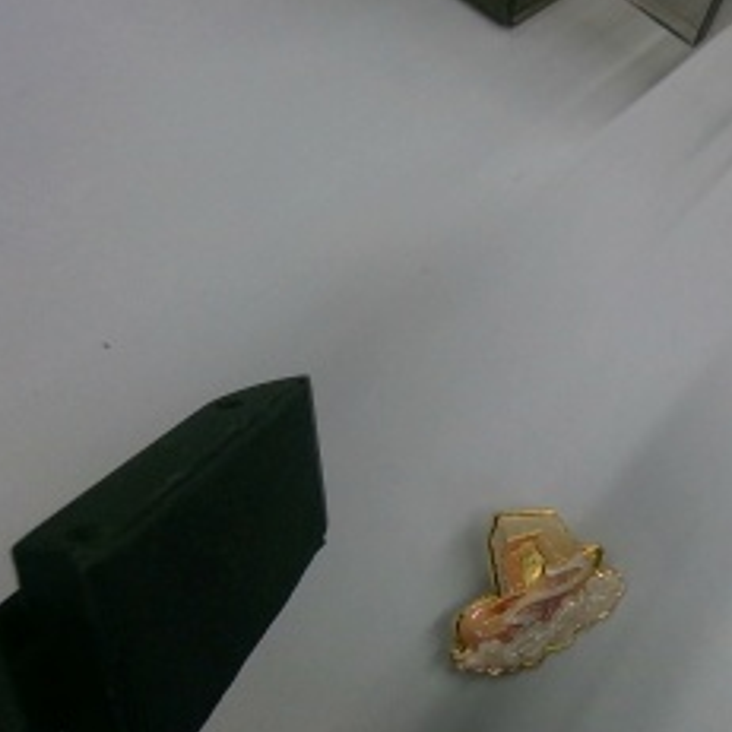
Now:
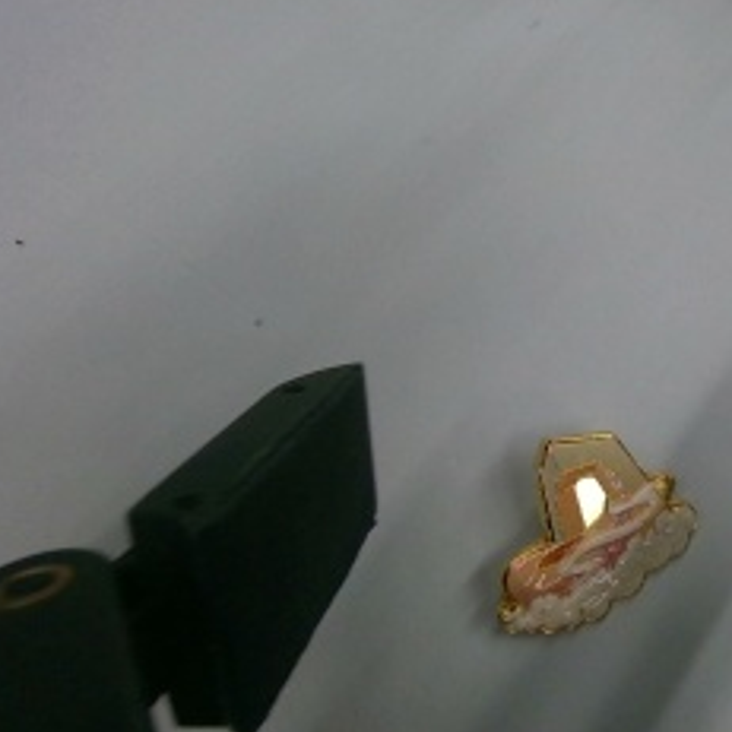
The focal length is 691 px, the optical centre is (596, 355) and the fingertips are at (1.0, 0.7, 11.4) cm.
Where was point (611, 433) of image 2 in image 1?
[552, 509]
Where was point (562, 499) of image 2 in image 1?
[507, 562]
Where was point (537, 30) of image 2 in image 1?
[520, 181]
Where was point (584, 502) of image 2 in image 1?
[525, 565]
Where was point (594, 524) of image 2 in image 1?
[533, 584]
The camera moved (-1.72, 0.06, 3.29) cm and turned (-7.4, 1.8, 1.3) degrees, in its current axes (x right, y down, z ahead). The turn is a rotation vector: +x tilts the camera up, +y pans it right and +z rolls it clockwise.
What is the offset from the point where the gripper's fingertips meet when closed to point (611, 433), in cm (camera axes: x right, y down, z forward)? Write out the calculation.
Match in image 1: (552, 509)
Lens distortion: small
Corrected for the turn = (552, 509) rotated by (7.4, -1.8, -1.3) degrees = (534, 419)
Parallax in x = 534 - 611 = -77 px
Pixels from centre = 534 - 596 = -62 px
Depth = (focal length * move right - pixels from centre * move ahead) / parallax = (691 * (-1.72) - (-62) * 3.29) / (-77) = (-1188.52 - (-203.98)) / (-77) = -984.54 / (-77) = 12.8 cm
Right of the camera = (x - centre x) * depth / focal length = (611 - 596) * 12.8 / 691 = 0.3 cm
Down from the camera = (y - centre y) * depth / focal length = (433 - 355) * 12.8 / 691 = 1.4 cm
From the fingertips = (right, down, depth) - fingertips = (0.3, 1.4, 12.8) - (1.0, 0.7, 11.4) = (-0.7, 0.7, 1.4) cm
Between the fingers? maybe
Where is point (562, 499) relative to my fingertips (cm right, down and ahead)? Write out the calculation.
Match in image 1: (507, 562)
Lens distortion: small
Corrected for the turn = (507, 562) rotated by (7.4, -1.8, -1.3) degrees = (491, 471)
Parallax in x = 491 - 562 = -71 px
Pixels from centre = 491 - 596 = -105 px
Depth = (focal length * move right - pixels from centre * move ahead) / parallax = (691 * (-1.72) - (-105) * 3.29) / (-71) = (-1188.52 - (-345.45)) / (-71) = -843.07 / (-71) = 11.9 cm
Right of the camera = (x - centre x) * depth / focal length = (562 - 596) * 11.9 / 691 = -0.6 cm
Down from the camera = (y - centre y) * depth / focal length = (499 - 355) * 11.9 / 691 = 2.5 cm
From the fingertips = (right, down, depth) - fingertips = (-0.6, 2.5, 11.9) - (1.0, 0.7, 11.4) = (-1.6, 1.8, 0.5) cm
Between the fingers? no
